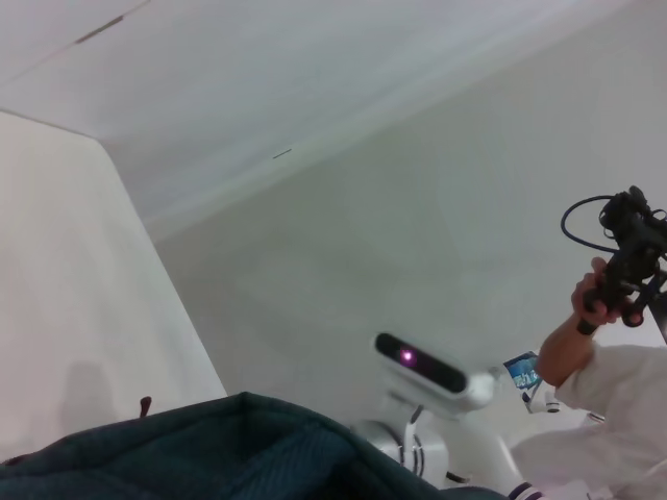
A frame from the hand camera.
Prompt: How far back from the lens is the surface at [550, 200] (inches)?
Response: I'd say 60.6 inches.

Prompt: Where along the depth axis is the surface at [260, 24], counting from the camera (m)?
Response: Somewhere near 0.639 metres.

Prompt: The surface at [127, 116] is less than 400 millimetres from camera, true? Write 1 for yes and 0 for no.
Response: 0

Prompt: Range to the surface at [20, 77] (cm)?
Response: About 53.8 centimetres.

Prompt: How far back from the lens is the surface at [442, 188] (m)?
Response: I'd estimate 1.559 metres.

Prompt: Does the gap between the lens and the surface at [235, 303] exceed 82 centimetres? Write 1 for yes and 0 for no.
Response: 1

